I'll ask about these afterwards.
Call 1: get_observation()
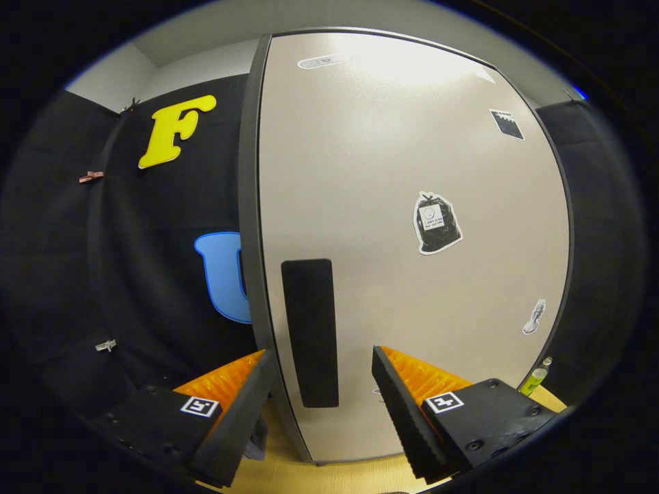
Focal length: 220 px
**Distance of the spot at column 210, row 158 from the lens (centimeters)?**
roughly 53.7 cm

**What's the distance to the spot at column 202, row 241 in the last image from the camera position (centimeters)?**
roughly 54.8 cm

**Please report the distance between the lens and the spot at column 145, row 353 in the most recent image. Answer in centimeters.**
roughly 48.7 cm

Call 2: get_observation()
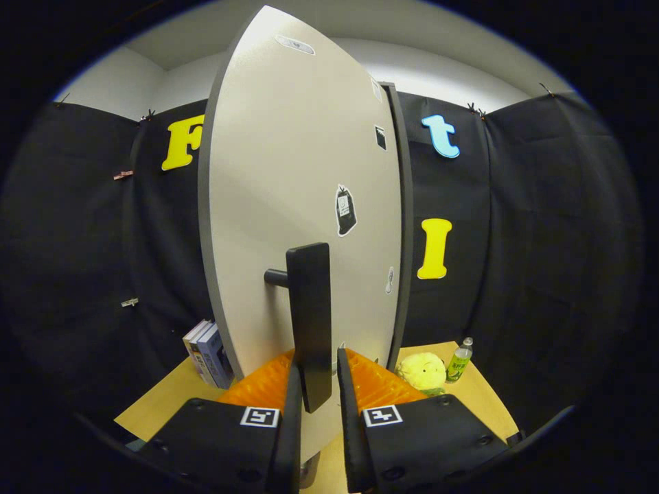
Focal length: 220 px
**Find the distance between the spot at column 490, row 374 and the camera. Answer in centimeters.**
roughly 73.3 cm

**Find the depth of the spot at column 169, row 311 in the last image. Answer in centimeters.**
roughly 78.0 cm

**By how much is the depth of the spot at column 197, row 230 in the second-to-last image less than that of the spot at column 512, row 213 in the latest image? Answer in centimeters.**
18.7 cm

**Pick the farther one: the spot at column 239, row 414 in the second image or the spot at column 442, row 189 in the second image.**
the spot at column 442, row 189 in the second image

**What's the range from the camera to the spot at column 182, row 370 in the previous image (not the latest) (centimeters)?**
roughly 53.2 cm

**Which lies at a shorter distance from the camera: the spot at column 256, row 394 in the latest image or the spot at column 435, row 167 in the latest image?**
the spot at column 256, row 394 in the latest image

